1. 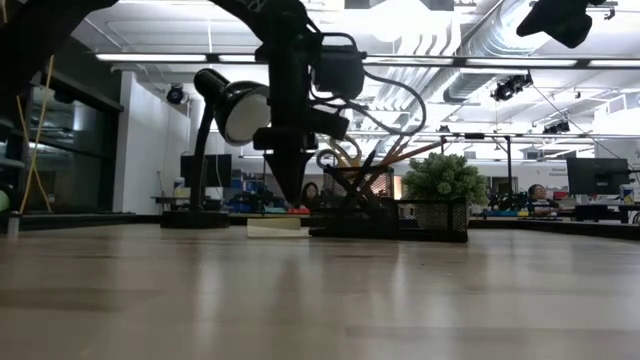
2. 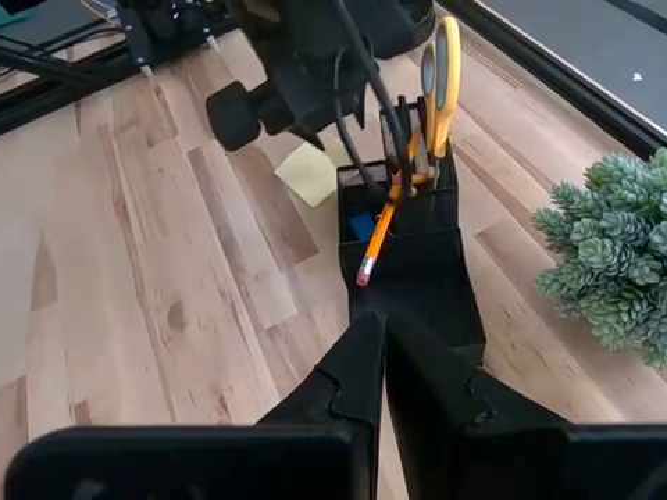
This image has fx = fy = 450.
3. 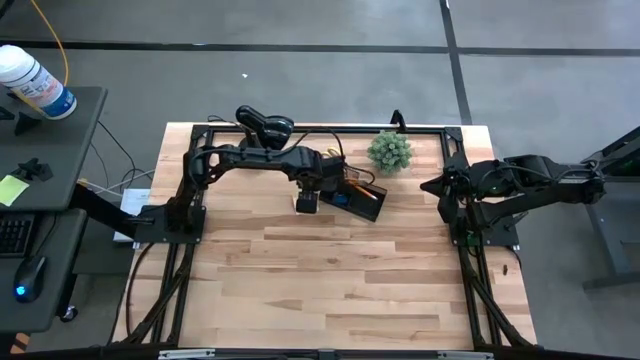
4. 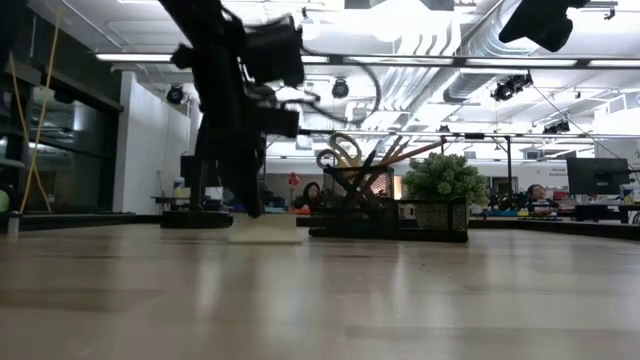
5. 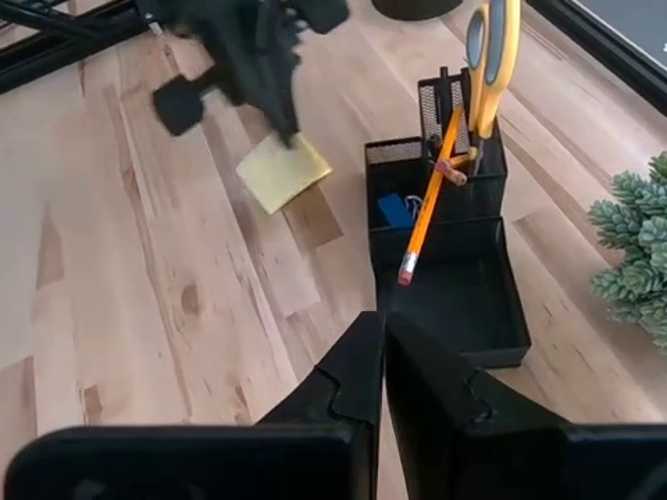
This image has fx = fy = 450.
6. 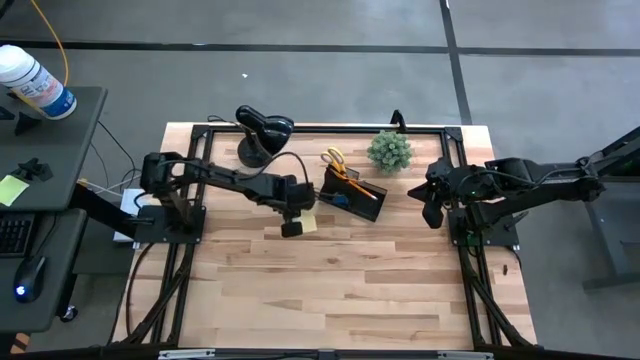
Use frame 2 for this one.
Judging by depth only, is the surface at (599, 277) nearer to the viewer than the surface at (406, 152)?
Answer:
Yes.
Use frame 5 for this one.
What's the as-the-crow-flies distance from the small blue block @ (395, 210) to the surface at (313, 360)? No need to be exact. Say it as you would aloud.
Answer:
Fifteen centimetres.
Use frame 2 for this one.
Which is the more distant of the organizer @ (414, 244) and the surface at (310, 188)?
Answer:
The surface at (310, 188).
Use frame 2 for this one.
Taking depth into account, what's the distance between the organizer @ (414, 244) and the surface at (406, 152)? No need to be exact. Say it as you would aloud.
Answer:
Eight centimetres.
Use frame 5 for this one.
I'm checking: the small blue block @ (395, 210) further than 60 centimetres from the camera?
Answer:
No.
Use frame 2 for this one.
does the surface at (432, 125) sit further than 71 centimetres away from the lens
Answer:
No.
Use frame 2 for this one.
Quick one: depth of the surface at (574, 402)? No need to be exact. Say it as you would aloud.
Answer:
Thirty-two centimetres.
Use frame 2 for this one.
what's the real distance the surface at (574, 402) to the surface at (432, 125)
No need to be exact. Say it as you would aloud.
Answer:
Twenty-four centimetres.
